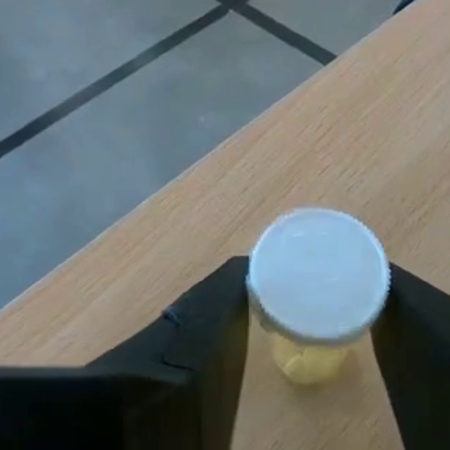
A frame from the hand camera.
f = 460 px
**Question:** Are my finger tips less than 4.6 cm off from the yellow medicine bottle at (317, 297)? True or false?
**Answer:** True.

